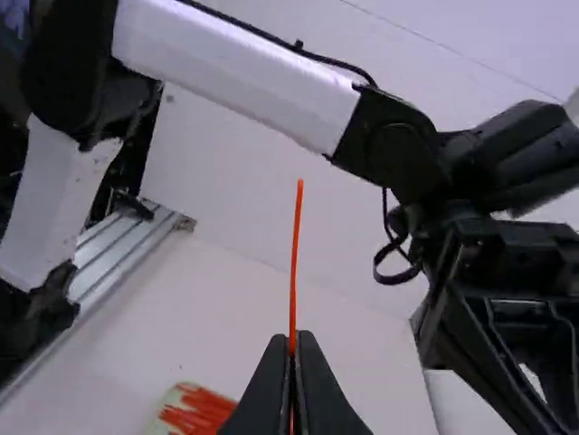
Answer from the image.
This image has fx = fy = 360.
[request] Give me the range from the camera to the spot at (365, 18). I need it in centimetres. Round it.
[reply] 68 cm
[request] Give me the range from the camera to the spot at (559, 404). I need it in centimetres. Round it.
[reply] 16 cm
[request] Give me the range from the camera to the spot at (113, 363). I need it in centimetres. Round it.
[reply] 53 cm
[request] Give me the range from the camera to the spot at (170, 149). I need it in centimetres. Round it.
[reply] 83 cm
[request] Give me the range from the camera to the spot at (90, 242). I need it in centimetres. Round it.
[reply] 68 cm
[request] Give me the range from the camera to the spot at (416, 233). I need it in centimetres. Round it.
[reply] 25 cm
